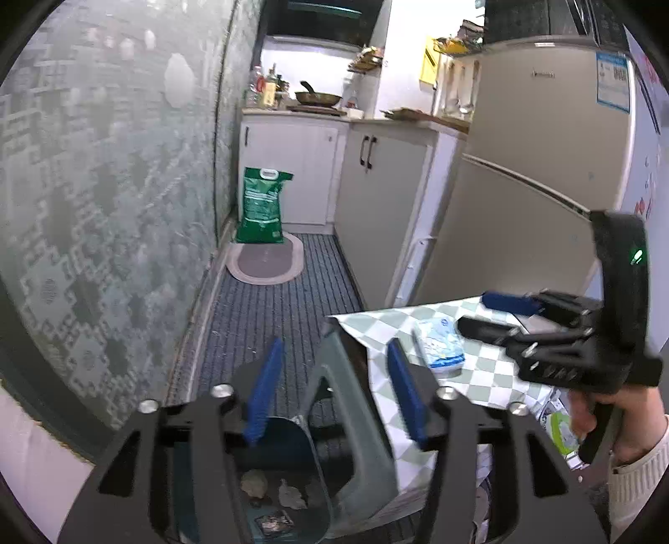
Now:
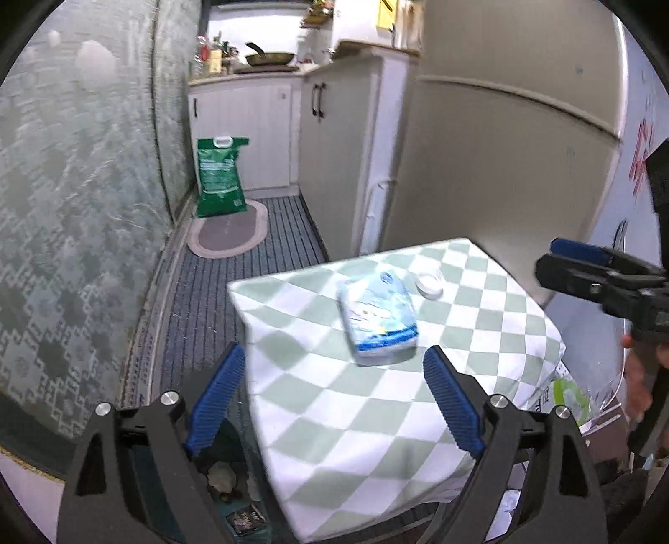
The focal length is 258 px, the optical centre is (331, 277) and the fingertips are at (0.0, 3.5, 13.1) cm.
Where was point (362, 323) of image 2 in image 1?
[431, 350]
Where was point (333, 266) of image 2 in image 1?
[405, 310]
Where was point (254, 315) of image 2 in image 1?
[363, 341]
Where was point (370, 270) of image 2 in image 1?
[431, 316]
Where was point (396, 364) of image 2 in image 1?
[450, 378]
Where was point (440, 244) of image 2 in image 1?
[474, 300]
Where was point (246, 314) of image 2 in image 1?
[359, 340]
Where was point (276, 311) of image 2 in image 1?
[372, 340]
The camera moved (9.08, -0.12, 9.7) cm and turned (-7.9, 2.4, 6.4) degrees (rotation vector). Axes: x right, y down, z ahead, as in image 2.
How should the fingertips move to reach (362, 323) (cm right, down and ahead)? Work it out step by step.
Match in image 1: (431, 350)
Lens distortion: too large to triangulate
Depth by eye ~ 20.2 cm
Right of the camera = (x - centre x) * depth / focal length = (362 - 331) * 20.2 / 258 = 2.4 cm
Down from the camera = (y - centre y) * depth / focal length = (323 - 277) * 20.2 / 258 = 3.6 cm
From the fingertips = (right, down, depth) - fingertips = (2.4, 3.6, 20.2) - (0.0, 3.5, 13.1) = (2.4, 0.1, 7.1) cm
Would closing now pinch that exact spot? no
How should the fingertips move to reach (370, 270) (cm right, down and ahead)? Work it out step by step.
Match in image 1: (431, 316)
Lens distortion: too large to triangulate
Depth by eye ~ 25.9 cm
Right of the camera = (x - centre x) * depth / focal length = (370 - 331) * 25.9 / 258 = 3.9 cm
Down from the camera = (y - centre y) * depth / focal length = (270 - 277) * 25.9 / 258 = -0.7 cm
From the fingertips = (right, down, depth) - fingertips = (3.9, -0.7, 25.9) - (0.0, 3.5, 13.1) = (3.9, -4.2, 12.8) cm
Would closing now pinch that exact spot? no
